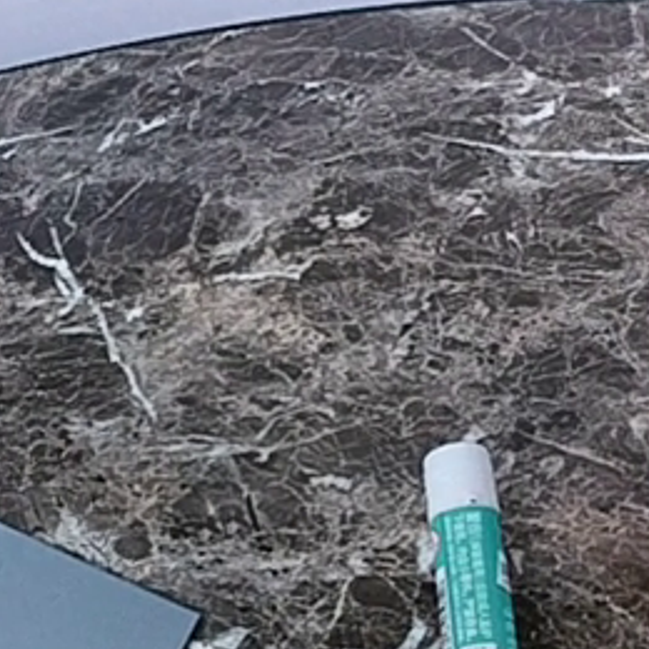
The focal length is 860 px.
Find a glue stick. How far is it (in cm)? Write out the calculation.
Pixel: (460, 483)
Edge pixels: (438, 586), (508, 579)
Apparent size = sqrt((508 - 438)^2 + (586 - 579)^2) = 70 px
Actual size: about 2.2 cm
Depth = focal length * actual size / apparent size = 860 * 2.2 / 70 = 27.0 cm
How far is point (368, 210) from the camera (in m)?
0.376
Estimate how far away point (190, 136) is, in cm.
45.4
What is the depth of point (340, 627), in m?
0.281
